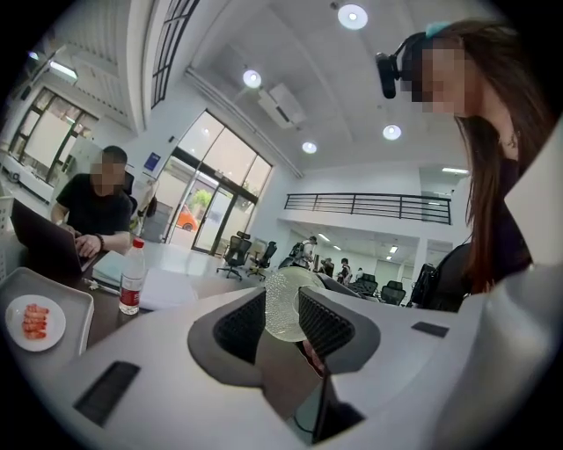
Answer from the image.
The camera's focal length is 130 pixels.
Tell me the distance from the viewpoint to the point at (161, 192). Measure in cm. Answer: 271.4
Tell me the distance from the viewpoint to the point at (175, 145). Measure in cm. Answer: 263.6
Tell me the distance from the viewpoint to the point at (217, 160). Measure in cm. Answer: 379.7
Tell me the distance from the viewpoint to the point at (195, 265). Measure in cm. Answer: 254.4
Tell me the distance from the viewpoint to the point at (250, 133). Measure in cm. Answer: 415.7
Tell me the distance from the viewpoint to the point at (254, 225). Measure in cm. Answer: 476.1
